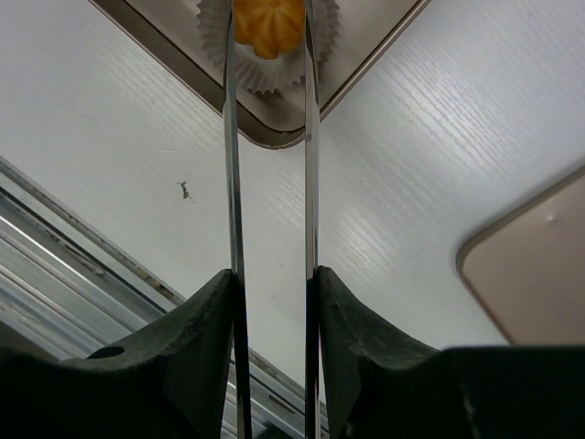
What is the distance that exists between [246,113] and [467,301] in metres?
0.20

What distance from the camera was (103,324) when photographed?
0.32 meters

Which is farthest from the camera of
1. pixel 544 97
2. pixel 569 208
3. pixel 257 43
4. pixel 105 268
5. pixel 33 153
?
pixel 105 268

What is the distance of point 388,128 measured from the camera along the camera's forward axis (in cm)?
23.9

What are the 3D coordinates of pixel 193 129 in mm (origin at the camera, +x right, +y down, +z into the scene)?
(-64, -57, 251)

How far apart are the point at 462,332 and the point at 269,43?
0.24 meters

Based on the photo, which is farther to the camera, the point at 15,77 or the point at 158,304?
the point at 158,304

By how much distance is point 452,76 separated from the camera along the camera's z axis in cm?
22.5

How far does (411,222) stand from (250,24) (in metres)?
0.16

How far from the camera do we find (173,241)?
0.934 feet

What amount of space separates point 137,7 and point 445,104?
0.19 metres

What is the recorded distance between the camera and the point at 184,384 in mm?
68

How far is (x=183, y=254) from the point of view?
28.8 cm

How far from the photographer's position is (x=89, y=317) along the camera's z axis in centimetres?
31.7

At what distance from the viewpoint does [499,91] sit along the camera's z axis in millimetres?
225

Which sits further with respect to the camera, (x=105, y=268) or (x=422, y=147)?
(x=105, y=268)

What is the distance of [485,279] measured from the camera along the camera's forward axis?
27.0 cm

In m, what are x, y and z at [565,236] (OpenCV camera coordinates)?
(0.177, 0.011, 0.252)

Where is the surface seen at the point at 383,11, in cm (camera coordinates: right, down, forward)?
(5.0, -11.4, 21.5)

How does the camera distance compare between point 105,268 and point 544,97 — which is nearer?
point 544,97

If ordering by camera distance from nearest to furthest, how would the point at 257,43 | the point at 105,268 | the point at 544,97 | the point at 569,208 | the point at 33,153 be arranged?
the point at 257,43 → the point at 544,97 → the point at 569,208 → the point at 33,153 → the point at 105,268

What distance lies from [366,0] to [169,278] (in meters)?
0.23

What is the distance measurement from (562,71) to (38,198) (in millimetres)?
344
